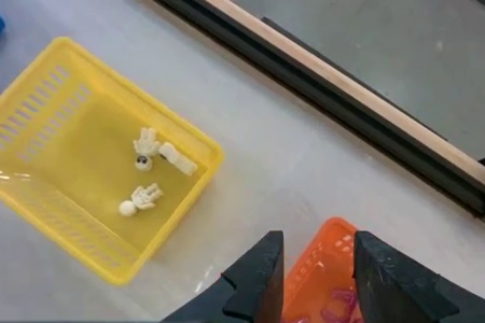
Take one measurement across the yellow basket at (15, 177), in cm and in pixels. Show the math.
True size ≈ 15.4 cm
Opposite edges: (4, 90), (177, 224)
Size in pixels = √((177 − 4)² + (224 − 90)²) = 219 px
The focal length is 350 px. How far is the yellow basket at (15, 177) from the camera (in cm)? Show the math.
Distance = focal length × true size ÷ size in pixels = 350 × 15.4 ÷ 219 = 24.6 cm
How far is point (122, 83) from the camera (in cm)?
24.5
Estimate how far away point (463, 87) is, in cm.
126.2
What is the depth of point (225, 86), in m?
0.308
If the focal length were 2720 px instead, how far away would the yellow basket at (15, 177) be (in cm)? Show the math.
Distance = focal length × true size ÷ size in pixels = 2720 × 15.4 ÷ 219 = 191.3 cm
